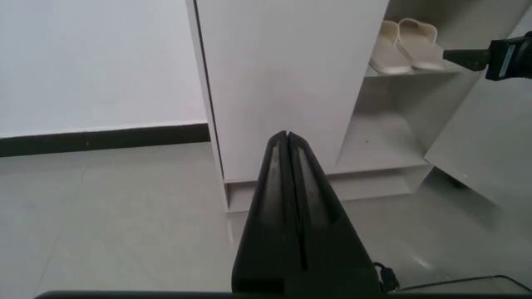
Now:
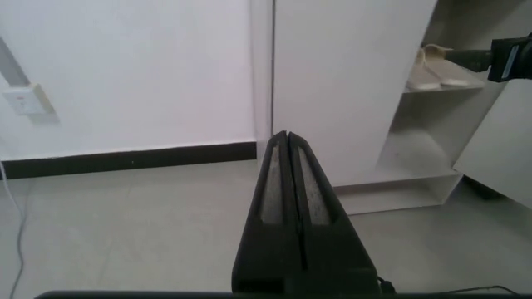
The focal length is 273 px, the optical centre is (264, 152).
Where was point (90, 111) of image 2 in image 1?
[26, 89]
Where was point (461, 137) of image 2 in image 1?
[434, 126]
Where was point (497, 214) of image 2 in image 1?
[469, 205]
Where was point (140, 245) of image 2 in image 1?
[88, 233]
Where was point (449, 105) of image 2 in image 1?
[425, 88]
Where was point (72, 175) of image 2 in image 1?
[21, 157]
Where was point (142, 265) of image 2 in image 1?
[89, 255]
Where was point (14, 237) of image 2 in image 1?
out of view
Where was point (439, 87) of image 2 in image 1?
[410, 71]
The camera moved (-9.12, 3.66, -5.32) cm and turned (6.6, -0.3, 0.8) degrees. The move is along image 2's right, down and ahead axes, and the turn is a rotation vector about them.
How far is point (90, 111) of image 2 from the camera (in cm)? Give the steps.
Match in image 1: (26, 89)
Lens distortion: small
Without the rotation = (26, 89) rotated by (-6.6, 0.3, -0.8) degrees = (32, 125)
Shift in x = 32 - 90 = -58 px
Pixels from centre = 32 - 264 = -232 px
Depth = (focal length * move right - pixels from centre * move ahead) / shift = (273 * (-9.12) - (-232) * (-5.32)) / (-58) = (-2489.76 - 1234.24) / (-58) = -3724 / (-58) = 64.2 cm
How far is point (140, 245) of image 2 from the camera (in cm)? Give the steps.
Match in image 1: (88, 233)
Lens distortion: small
Without the rotation = (88, 233) rotated by (-6.6, 0.3, -0.8) degrees = (84, 271)
Shift in x = 84 - 140 = -56 px
Pixels from centre = 84 - 264 = -180 px
Depth = (focal length * move right - pixels from centre * move ahead) / shift = (273 * (-9.12) - (-180) * (-5.32)) / (-56) = (-2489.76 - 957.6) / (-56) = -3447.36 / (-56) = 61.6 cm
